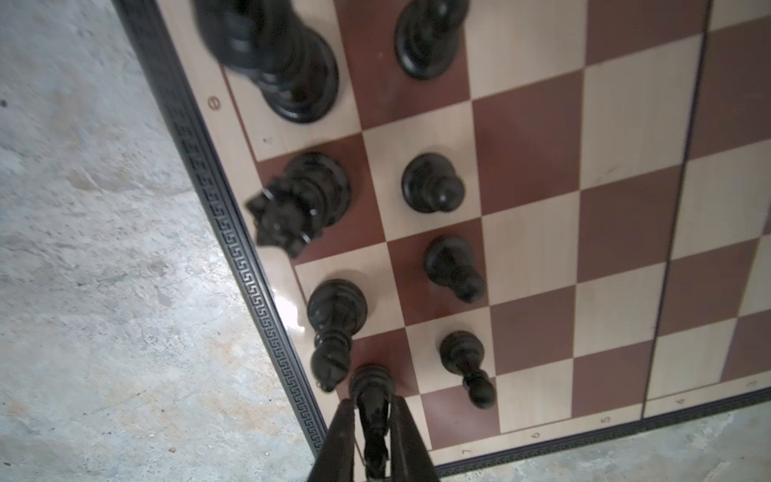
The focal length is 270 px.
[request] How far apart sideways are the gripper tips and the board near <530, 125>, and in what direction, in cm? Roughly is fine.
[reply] 5 right
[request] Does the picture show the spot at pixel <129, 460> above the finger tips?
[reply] no
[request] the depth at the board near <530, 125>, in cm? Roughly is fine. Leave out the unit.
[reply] 8
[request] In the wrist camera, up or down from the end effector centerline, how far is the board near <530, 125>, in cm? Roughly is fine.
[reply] 8 up
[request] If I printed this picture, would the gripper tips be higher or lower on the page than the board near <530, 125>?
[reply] lower
